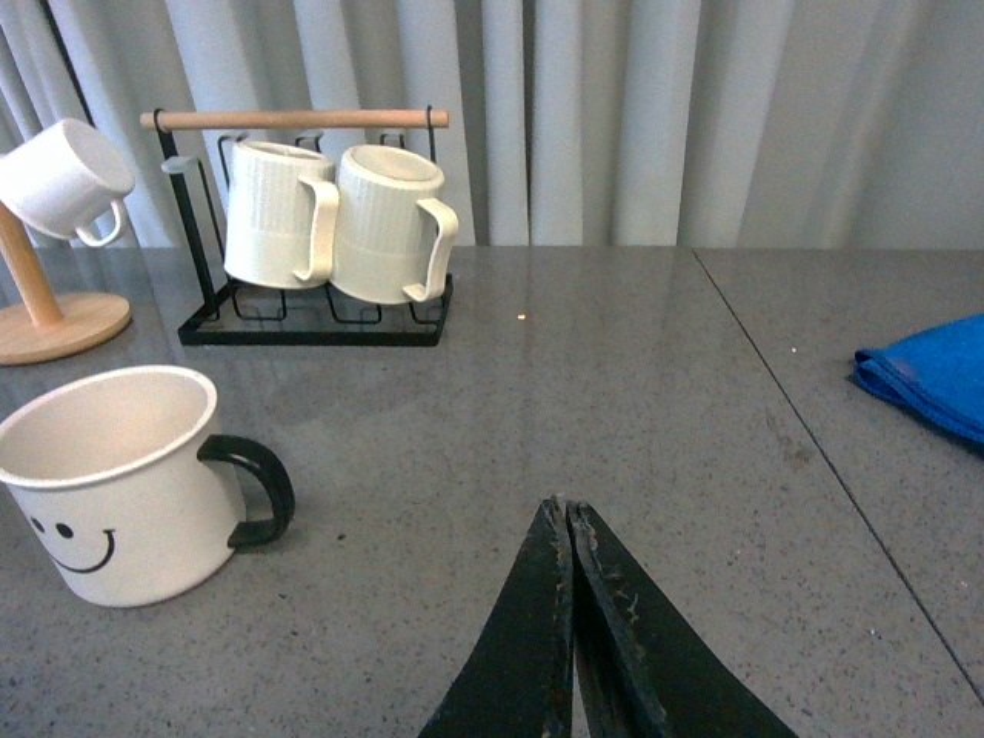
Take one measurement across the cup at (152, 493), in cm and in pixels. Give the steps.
Physical size ~ 12.0 cm
Edge pixels: (88, 378), (202, 582)
Size in pixels = sqrt((202 - 88)**2 + (582 - 378)**2) = 234 px
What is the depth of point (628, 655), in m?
0.066
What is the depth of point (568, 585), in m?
0.077
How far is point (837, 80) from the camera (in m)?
0.637
